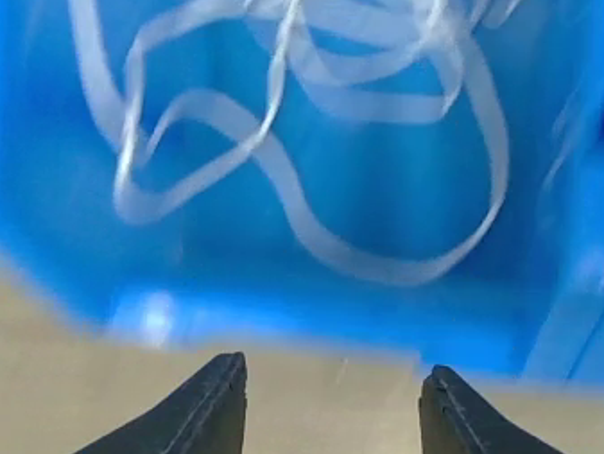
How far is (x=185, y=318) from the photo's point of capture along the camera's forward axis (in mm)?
217

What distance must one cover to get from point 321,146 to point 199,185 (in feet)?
0.157

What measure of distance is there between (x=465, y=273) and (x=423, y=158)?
0.140ft

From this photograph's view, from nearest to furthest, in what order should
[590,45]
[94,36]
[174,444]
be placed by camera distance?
[174,444]
[590,45]
[94,36]

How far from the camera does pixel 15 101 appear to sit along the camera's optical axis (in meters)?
0.180

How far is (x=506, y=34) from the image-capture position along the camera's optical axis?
0.777ft

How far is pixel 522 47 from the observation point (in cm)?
23.6

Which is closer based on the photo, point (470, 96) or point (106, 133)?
point (106, 133)

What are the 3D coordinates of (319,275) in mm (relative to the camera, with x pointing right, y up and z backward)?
(7, -18, -256)

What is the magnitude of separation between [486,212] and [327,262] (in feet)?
0.195

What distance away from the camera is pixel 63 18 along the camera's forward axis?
0.197 meters

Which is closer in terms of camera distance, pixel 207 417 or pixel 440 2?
pixel 207 417

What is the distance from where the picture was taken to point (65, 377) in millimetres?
286

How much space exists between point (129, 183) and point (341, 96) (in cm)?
7.9

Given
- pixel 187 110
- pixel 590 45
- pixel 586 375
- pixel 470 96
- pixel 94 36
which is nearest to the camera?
pixel 590 45

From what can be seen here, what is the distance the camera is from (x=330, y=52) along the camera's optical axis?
252 mm

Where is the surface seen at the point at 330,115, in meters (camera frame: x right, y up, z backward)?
(0.010, 0.039, -0.253)

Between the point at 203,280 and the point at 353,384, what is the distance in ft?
0.232

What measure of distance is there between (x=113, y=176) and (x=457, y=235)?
0.116 meters

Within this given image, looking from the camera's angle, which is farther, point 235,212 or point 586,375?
point 235,212

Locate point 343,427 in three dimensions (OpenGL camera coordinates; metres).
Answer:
(0.016, -0.076, -0.260)

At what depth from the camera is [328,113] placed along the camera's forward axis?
253 mm

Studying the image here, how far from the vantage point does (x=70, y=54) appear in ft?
0.658
